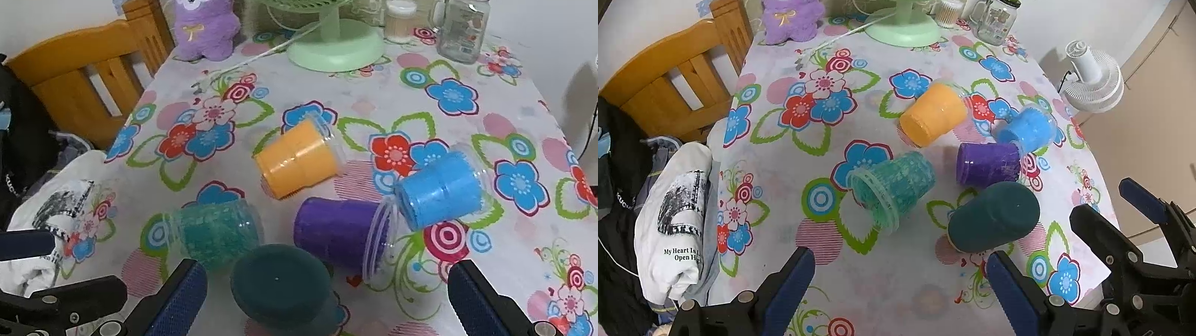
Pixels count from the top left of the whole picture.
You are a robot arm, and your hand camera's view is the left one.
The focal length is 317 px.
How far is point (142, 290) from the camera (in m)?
0.283
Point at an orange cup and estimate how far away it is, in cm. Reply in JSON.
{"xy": [299, 161], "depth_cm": 31.2}
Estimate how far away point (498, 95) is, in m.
0.439
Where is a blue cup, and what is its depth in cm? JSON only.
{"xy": [443, 189], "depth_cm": 27.1}
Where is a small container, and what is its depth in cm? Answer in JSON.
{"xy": [400, 21], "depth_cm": 50.7}
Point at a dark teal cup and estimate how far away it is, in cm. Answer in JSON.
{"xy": [286, 299], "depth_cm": 17.2}
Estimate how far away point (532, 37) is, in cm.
56.8
